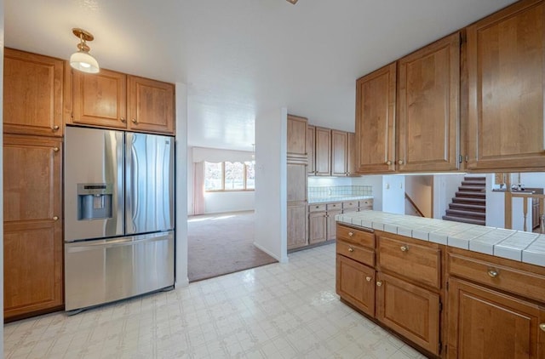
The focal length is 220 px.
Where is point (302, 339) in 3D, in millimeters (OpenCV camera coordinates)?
(242, 1284, 1739)

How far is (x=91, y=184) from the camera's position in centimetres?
205

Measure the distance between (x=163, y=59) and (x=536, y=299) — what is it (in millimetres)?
3037

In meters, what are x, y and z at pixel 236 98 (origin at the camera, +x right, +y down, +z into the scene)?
(-0.49, -1.10, 2.93)

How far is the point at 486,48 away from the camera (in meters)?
1.45

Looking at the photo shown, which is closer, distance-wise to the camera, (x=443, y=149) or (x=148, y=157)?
(x=443, y=149)

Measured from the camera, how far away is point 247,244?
4156 millimetres

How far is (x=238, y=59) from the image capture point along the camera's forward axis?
199 cm

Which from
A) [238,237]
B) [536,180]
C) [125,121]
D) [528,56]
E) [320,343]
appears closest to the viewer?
[528,56]

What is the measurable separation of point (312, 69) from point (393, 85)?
773mm

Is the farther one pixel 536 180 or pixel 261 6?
pixel 536 180

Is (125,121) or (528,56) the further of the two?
(125,121)

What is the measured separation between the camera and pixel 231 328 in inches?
73.5

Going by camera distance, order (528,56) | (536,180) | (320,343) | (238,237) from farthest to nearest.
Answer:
(238,237) → (536,180) → (320,343) → (528,56)

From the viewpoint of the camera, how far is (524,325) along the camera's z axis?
114 cm

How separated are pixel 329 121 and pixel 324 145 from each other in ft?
1.84

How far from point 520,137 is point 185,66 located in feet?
8.61

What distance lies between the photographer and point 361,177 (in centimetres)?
511

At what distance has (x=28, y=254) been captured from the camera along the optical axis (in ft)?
6.28

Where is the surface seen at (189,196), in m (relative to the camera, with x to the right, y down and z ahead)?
(-2.79, 0.59, 7.30)

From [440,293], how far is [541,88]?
4.53 feet

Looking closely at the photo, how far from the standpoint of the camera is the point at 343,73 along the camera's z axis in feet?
7.36

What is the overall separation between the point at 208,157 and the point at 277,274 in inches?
210
